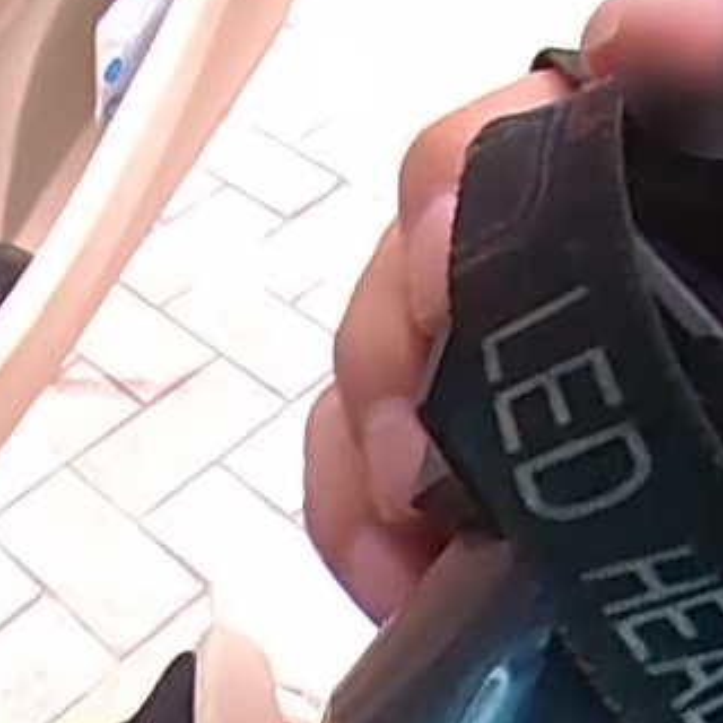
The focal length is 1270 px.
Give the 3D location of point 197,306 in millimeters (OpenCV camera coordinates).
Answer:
(-182, -61, 1399)

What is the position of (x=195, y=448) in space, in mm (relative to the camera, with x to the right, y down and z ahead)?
(-161, 84, 1220)

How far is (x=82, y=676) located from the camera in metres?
1.06

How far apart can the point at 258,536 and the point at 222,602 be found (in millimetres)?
69

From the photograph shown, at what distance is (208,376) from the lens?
4.262ft

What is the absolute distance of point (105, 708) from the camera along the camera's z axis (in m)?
1.04

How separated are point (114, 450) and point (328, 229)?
405 millimetres

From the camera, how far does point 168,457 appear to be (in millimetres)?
1206

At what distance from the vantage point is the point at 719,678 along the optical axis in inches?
4.15

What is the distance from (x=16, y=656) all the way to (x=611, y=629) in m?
1.05

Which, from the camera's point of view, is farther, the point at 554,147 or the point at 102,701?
the point at 102,701

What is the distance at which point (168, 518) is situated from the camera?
1.17 metres

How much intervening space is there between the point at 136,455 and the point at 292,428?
5.96 inches

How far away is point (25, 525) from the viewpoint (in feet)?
3.84

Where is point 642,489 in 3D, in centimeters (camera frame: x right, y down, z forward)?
(2.1, 1.0, 10.0)

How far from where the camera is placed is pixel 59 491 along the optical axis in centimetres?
118.1

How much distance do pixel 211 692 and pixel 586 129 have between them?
0.17 metres

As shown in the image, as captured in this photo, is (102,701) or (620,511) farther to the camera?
(102,701)

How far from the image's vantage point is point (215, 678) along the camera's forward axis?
0.24 meters

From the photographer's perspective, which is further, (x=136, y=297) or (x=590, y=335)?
(x=136, y=297)

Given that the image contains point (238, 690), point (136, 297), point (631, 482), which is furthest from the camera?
point (136, 297)

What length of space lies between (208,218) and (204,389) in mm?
302

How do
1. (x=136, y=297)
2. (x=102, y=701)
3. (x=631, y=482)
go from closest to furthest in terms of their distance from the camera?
(x=631, y=482) < (x=102, y=701) < (x=136, y=297)
